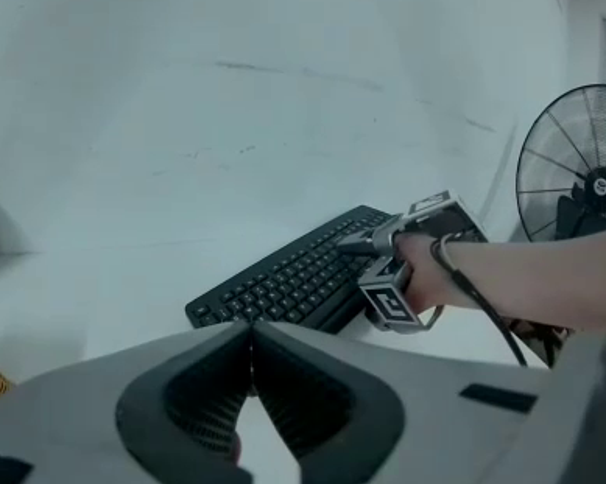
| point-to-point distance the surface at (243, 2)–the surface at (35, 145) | 386 mm |
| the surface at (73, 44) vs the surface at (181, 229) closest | the surface at (73, 44) |
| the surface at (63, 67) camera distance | 153 mm |
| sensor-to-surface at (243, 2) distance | 226 mm |
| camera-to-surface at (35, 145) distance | 183 mm |
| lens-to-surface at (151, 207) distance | 337 mm |
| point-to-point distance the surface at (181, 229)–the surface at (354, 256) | 302 mm |
